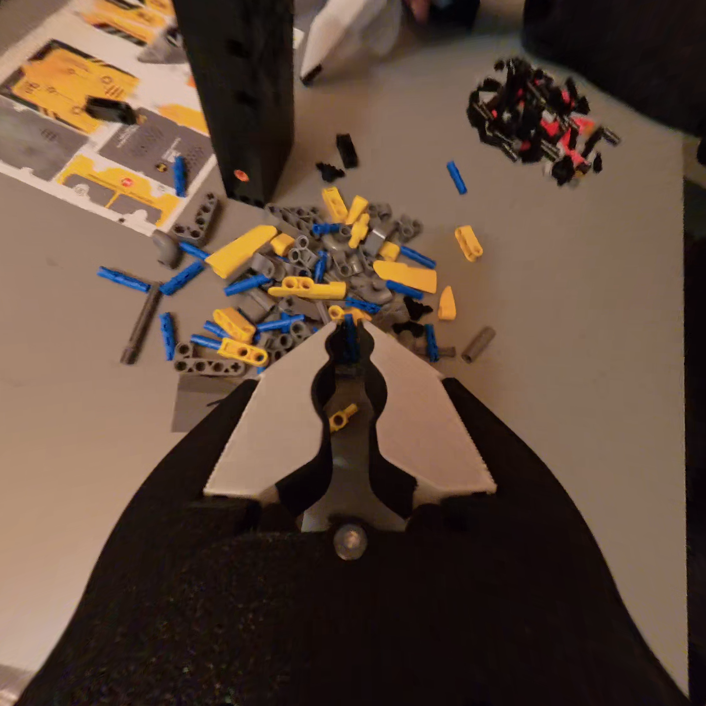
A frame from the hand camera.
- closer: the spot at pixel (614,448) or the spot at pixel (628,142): The spot at pixel (614,448).
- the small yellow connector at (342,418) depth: 14.9 centimeters.
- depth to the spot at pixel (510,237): 20.1 centimeters.
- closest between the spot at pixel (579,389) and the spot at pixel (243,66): The spot at pixel (243,66).
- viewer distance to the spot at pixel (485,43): 24.9 centimeters.
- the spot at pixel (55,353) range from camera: 13.6 centimeters.
